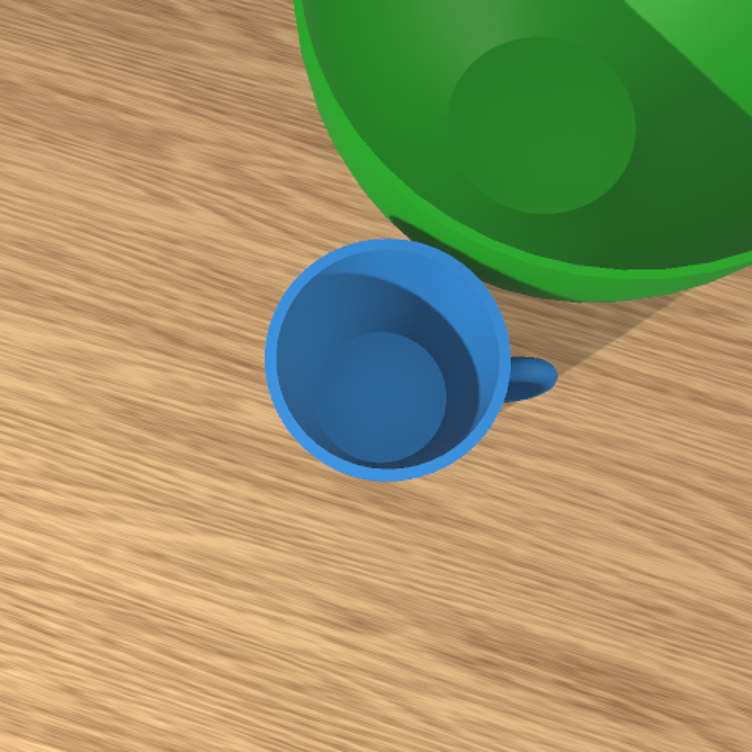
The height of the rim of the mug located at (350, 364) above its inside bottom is 11.5 centimetres.
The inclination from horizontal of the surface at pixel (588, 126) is 0°.
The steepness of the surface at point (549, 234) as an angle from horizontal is 37°.
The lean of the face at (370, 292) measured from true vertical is 3°.
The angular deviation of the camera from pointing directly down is 9°.
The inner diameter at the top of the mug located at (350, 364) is 8.3 centimetres.
